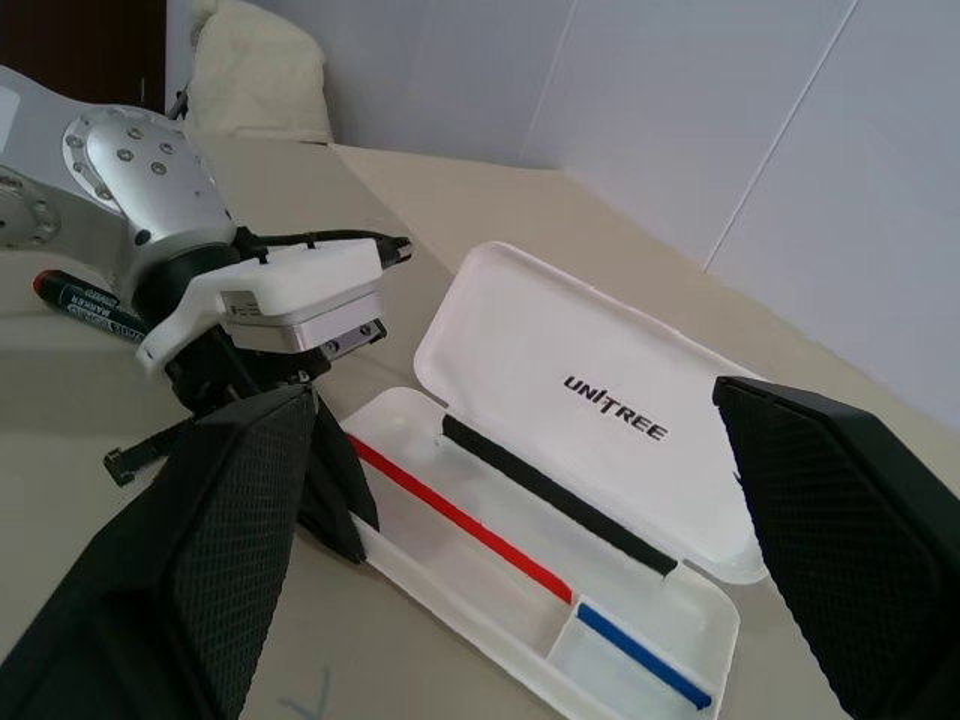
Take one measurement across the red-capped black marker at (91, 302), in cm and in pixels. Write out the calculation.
Real size ≈ 2.1 cm
Endpoints: (83, 321), (98, 287)
Size in the image = √((98 - 83)² + (321 - 287)²) = 37 px
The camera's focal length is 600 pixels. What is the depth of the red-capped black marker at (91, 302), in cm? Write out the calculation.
Distance from the camera = focal length · real size / size in the image = 600 · 2.1 / 37 = 34.1 cm
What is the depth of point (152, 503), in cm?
6.5
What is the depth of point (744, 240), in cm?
75.5
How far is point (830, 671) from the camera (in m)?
0.072
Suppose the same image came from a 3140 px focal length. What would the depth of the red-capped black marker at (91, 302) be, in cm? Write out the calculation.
Distance from the camera = focal length · real size / size in the image = 3140 · 2.1 / 37 = 178.2 cm
